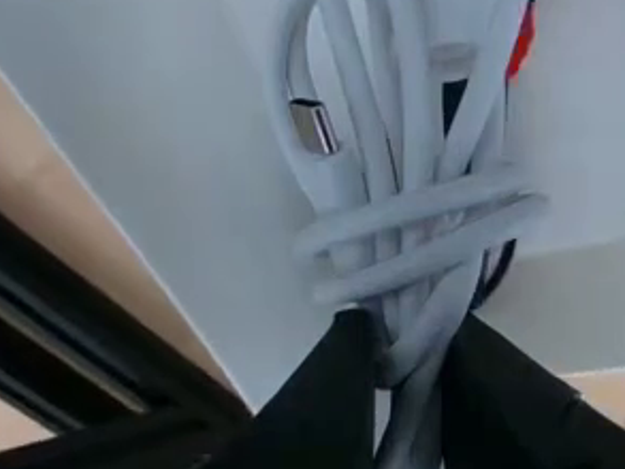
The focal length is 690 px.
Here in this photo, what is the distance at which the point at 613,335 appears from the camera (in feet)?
0.738

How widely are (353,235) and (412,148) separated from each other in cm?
1.5

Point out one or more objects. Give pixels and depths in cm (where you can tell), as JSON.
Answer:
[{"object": "white bin", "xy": [92, 109], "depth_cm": 13.0}, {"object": "white cable", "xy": [391, 197]}]

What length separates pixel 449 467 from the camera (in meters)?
0.095

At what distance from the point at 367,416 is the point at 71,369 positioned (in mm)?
233

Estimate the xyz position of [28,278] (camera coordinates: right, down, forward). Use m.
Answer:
(-0.103, 0.016, 0.257)

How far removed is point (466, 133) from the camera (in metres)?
0.098

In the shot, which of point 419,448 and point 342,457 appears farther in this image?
point 419,448

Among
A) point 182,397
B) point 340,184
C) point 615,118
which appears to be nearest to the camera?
point 340,184

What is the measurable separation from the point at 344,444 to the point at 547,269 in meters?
0.175

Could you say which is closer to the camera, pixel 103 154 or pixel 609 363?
pixel 103 154

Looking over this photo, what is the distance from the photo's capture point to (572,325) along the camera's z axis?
0.747 feet

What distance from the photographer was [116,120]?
13.4 cm

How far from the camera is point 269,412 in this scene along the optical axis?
71 millimetres

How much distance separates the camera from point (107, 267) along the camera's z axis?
0.861 ft

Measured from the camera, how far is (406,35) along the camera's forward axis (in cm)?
9.7

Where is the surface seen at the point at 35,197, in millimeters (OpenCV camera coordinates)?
(-97, -13, 245)

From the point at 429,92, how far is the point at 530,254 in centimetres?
13.7
